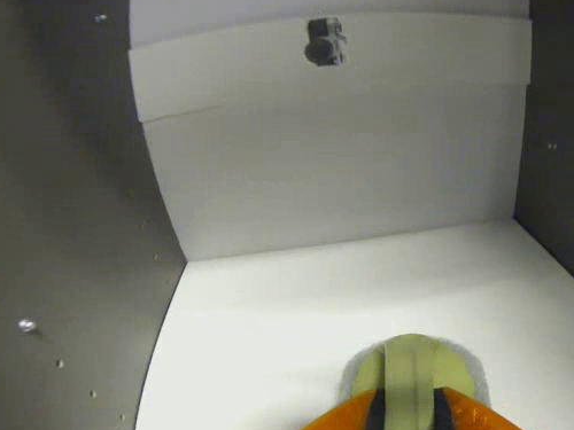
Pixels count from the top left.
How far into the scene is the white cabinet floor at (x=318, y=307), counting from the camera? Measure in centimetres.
27.3 centimeters
